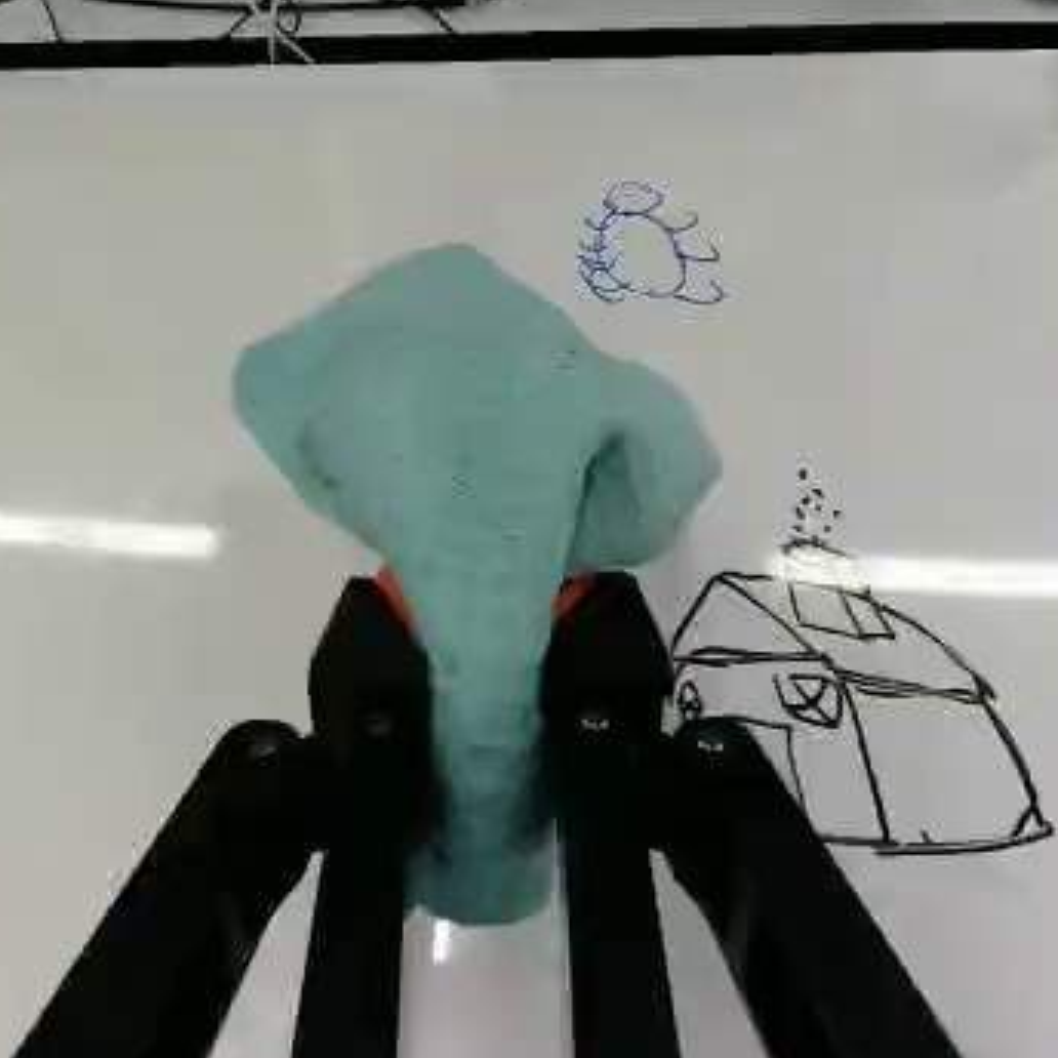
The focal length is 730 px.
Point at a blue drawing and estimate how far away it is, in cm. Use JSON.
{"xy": [632, 253], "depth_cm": 39.6}
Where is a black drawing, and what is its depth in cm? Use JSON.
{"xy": [878, 724], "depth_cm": 25.8}
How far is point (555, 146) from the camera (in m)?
0.449
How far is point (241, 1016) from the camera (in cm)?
21.9
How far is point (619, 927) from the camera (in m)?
0.095
